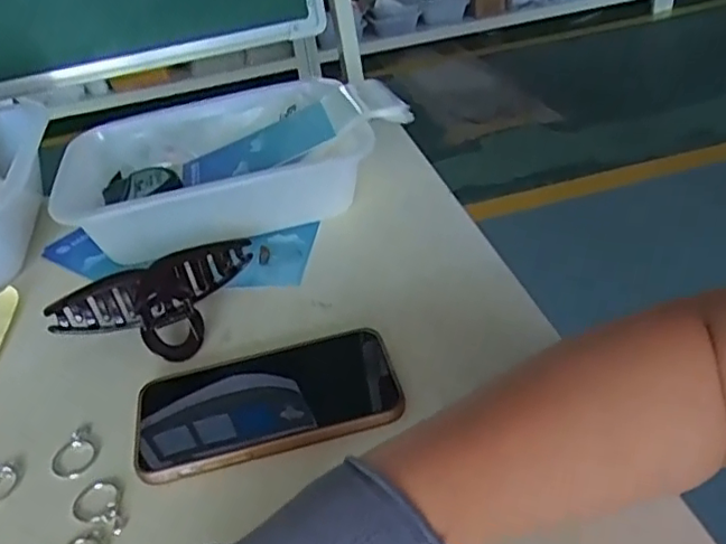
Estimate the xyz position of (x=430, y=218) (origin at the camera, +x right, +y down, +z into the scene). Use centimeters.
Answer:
(5.6, -4.4, 54.4)

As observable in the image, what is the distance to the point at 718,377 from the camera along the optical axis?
0.29 meters

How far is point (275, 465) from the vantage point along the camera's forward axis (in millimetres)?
348

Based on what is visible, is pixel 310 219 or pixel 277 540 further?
pixel 310 219

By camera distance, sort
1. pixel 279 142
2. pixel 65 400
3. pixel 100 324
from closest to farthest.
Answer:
pixel 65 400 < pixel 100 324 < pixel 279 142

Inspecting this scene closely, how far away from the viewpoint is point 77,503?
344 millimetres

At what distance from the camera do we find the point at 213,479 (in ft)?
1.12

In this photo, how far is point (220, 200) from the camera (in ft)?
1.64

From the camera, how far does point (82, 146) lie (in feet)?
1.95

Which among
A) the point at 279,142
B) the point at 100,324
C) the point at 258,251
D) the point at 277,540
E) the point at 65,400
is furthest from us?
the point at 279,142

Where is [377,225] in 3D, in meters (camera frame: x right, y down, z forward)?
(0.012, -0.039, 0.554)

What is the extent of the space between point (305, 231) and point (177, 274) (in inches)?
4.74

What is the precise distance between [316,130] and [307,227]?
8.2 cm

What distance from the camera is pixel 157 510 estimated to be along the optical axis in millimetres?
335

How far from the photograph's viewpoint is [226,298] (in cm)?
47.9

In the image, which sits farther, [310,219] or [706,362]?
[310,219]

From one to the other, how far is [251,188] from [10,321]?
0.20 meters

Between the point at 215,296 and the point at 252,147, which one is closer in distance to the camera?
the point at 215,296

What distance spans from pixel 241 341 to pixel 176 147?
0.852ft

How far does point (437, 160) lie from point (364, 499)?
9.150ft

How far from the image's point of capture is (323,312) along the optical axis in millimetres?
451

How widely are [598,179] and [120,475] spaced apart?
2456mm

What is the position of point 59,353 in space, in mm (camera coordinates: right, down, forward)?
(-202, 54, 442)
